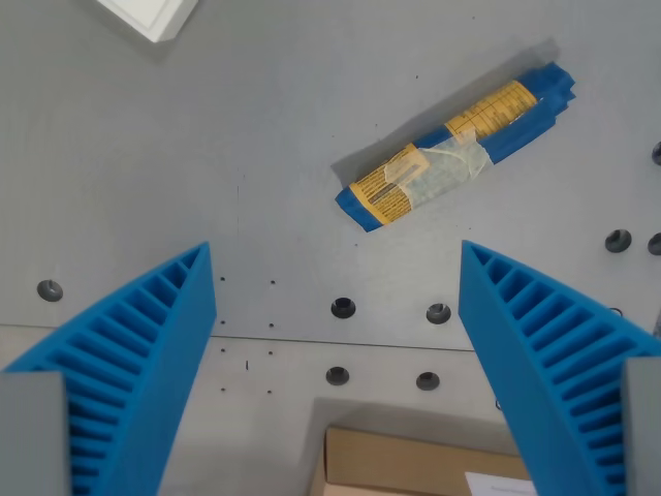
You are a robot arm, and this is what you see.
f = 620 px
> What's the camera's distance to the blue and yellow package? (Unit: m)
Roughly 0.37 meters.
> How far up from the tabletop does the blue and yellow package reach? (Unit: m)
It's 0.03 meters tall.
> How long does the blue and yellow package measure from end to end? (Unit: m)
It comes to about 0.15 meters.
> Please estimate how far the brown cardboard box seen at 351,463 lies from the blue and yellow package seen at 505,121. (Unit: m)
roughly 0.27 meters
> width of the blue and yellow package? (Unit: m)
0.04 meters wide.
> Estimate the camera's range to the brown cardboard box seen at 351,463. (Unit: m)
Maybe 0.47 meters.
